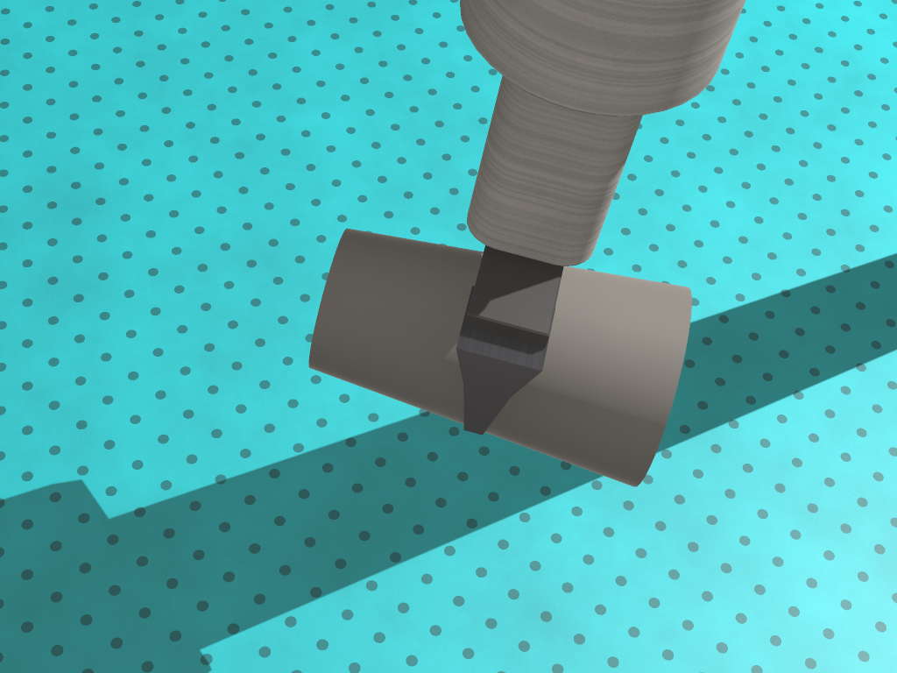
Operator: Which would the camera see as farther away: the cup near 583,378 or the spot at pixel 596,482?
Robot: The spot at pixel 596,482
Operator: Compute the depth of the spot at pixel 437,254 in camera coordinates. A rough figure will do. Spell it out.
Robot: Four hundred fifty-one millimetres
Operator: Which is the more faraway one, the spot at pixel 495,48 or the spot at pixel 844,591?
Robot: The spot at pixel 844,591
Operator: how far away is the spot at pixel 580,134 from the camera in this shot
A rough figure will do. Spell it out.
Robot: Three hundred fifty-eight millimetres
Operator: Can you tell how far the spot at pixel 278,253 is from the camera? A rough figure will do. Spell it out.
Robot: Eight hundred sixty-eight millimetres
Operator: Please report the distance between the lens and the spot at pixel 465,244. A rough figure will do. Spell it out.
Robot: Eight hundred eighty-three millimetres
Operator: how far between the spot at pixel 495,48 and the cup near 583,378
A rough figure will do. Spell it out.
Robot: One hundred twenty-six millimetres
Operator: How much is the distance from the spot at pixel 596,482 to the spot at pixel 465,244? A rough figure will do. Spell it out.
Robot: One hundred seventy-eight millimetres
